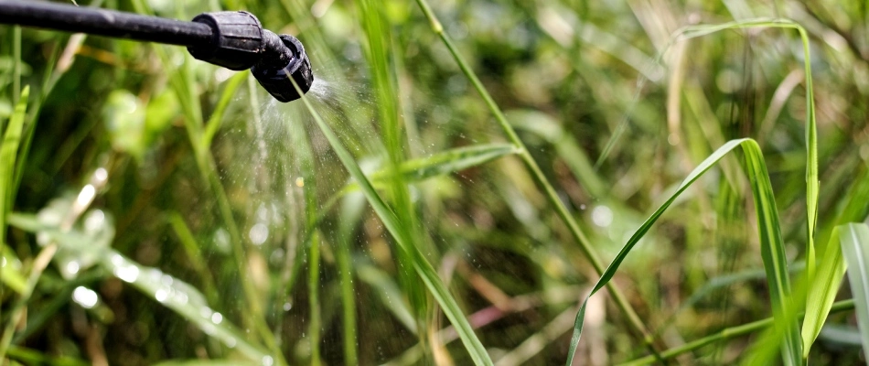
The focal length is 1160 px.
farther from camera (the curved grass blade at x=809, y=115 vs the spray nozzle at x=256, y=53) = curved grass blade
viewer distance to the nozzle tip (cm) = 50.8
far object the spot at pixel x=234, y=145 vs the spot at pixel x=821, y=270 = spot at pixel x=234, y=145
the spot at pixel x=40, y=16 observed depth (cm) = 40.0
